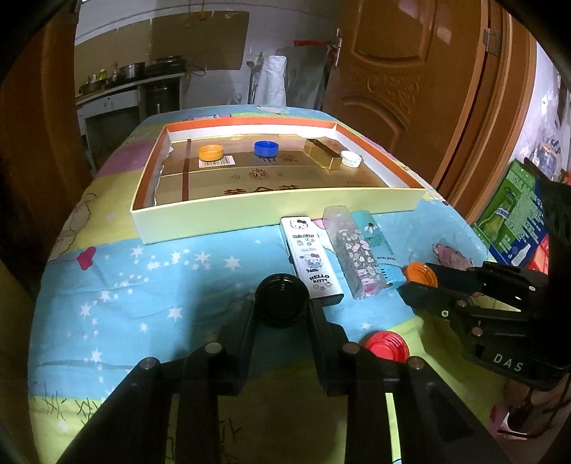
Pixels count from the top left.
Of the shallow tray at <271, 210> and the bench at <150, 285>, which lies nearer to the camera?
The bench.
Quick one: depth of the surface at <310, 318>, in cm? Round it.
11 cm.
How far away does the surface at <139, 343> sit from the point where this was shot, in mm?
98 mm.
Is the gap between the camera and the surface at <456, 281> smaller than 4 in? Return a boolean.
False
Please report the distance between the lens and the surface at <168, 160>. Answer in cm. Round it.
23 cm.
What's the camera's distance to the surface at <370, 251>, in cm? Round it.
15 cm.
